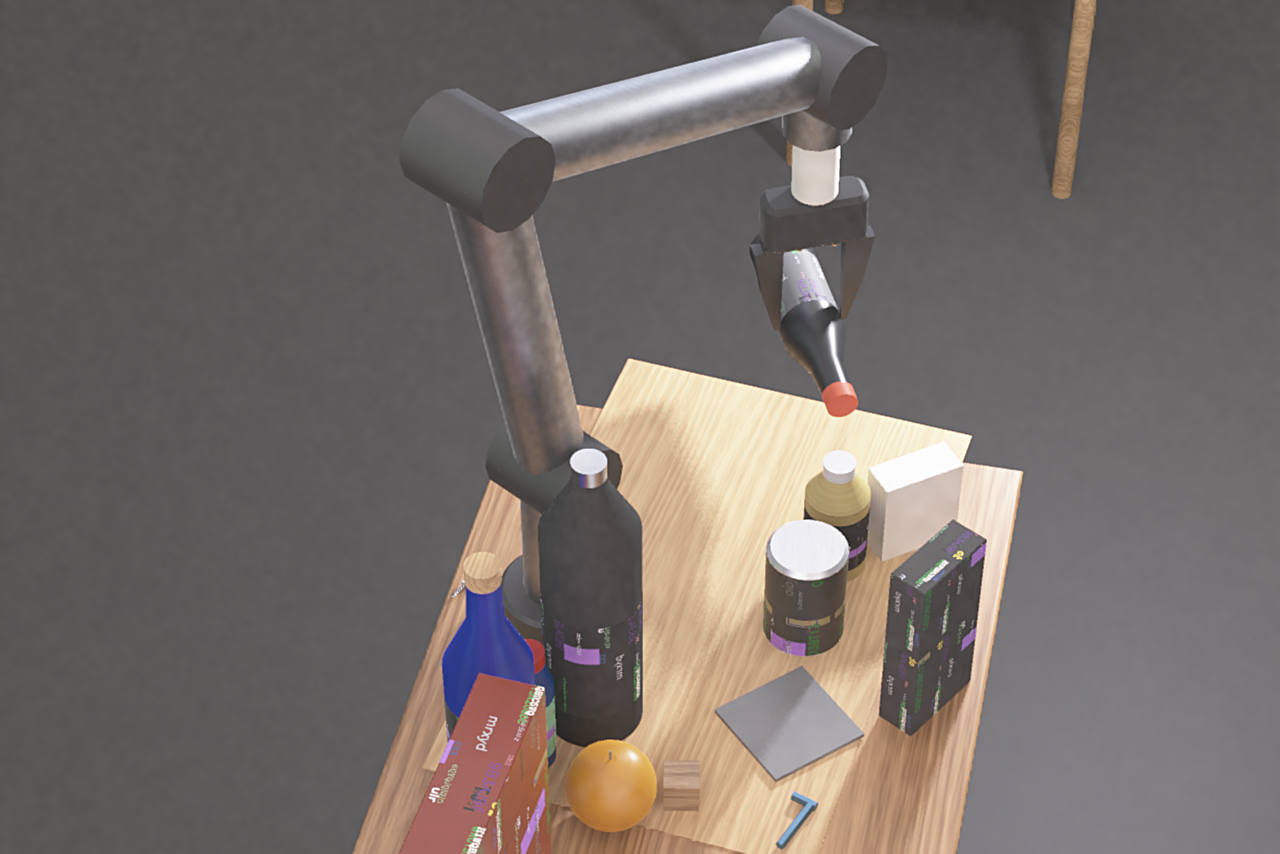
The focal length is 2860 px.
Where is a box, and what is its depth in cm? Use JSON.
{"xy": [931, 626], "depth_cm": 245.7}
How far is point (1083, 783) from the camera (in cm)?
328.2
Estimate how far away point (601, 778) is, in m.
2.418
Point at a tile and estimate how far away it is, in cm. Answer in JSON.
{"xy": [789, 723], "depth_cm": 254.4}
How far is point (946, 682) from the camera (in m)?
2.544
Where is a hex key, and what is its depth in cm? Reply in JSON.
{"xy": [799, 818], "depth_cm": 246.3}
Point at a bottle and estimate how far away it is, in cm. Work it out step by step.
Pixel: (592, 605)
Edges: (540, 598), (642, 598)
Apparent span = 642 − 540 = 102 px
Physical span ≈ 8.6 cm
Depth = focal length × physical span ÷ apparent span = 2860 × 8.6 ÷ 102 = 241.1 cm
